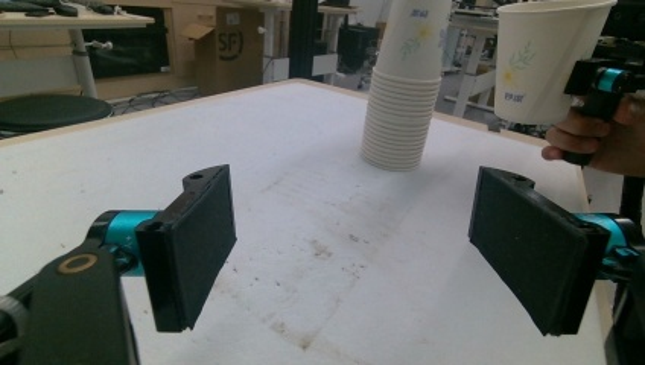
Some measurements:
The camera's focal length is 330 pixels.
The depth at the stacked cups seen at (403, 84) is 32 centimetres.
Between the cup seen at (545, 58) and the cardboard box seen at (228, 47), the object deeper in the scene is the cardboard box.
The distance from the camera to the surface at (63, 207) is 25 centimetres.
Relative to the camera, the surface at (390, 60) sits at a depth of 32 centimetres.
The depth of the surface at (522, 19) is 22 centimetres.
From the viewpoint of this photo, the surface at (96, 64) is 219 centimetres away.
Weighing the surface at (461, 186) against the surface at (589, 327) for camera distance, the nearer is the surface at (589, 327).
The surface at (212, 72) lies at roughly 246 centimetres from the camera.
